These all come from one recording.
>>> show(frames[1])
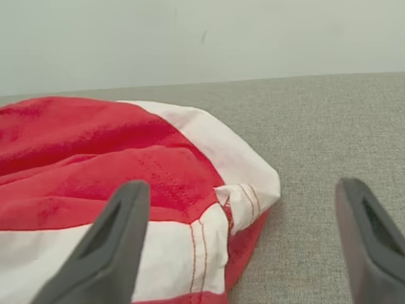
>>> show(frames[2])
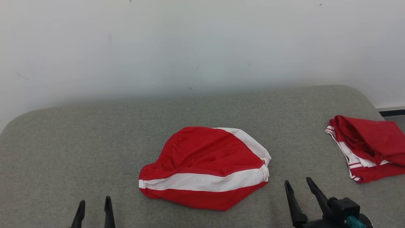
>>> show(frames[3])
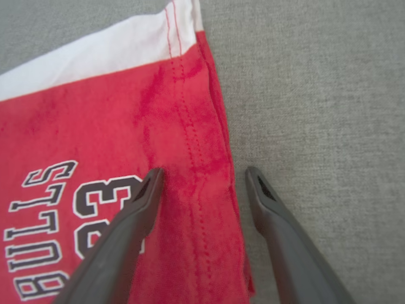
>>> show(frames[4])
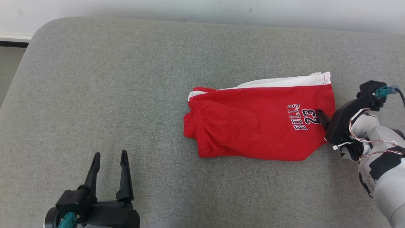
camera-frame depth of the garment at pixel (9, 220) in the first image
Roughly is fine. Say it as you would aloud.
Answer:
twenty-three centimetres
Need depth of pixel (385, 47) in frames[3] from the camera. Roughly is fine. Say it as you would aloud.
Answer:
ten centimetres
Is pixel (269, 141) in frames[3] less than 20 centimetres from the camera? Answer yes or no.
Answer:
yes
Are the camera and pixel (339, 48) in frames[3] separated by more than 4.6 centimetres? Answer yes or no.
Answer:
yes
